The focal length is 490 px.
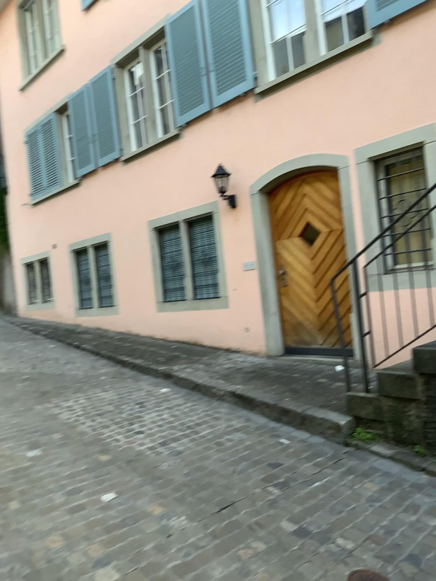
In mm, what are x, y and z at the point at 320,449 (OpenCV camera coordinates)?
(731, 1160, 3510)

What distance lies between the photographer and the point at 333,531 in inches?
99.6

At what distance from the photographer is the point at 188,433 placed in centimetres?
383

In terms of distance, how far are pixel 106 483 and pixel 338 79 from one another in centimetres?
423

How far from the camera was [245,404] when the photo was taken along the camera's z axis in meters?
4.38

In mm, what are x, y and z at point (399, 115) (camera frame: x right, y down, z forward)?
(1641, -1572, 4414)

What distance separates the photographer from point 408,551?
93.0 inches

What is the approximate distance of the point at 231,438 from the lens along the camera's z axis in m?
3.73

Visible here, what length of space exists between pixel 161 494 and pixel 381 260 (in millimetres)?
2854

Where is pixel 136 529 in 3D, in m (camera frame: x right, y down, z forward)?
(-0.43, 1.26, 2.54)

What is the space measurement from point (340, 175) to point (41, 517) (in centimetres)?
399

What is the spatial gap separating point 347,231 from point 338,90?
4.63ft

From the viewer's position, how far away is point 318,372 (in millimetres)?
4789

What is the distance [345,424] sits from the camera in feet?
12.1

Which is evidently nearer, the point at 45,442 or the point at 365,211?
the point at 45,442

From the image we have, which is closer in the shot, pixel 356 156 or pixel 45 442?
pixel 45 442

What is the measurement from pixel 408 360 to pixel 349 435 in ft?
2.31

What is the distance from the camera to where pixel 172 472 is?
3.19 metres

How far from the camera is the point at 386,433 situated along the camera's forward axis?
11.5 ft

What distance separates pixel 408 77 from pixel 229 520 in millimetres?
3914
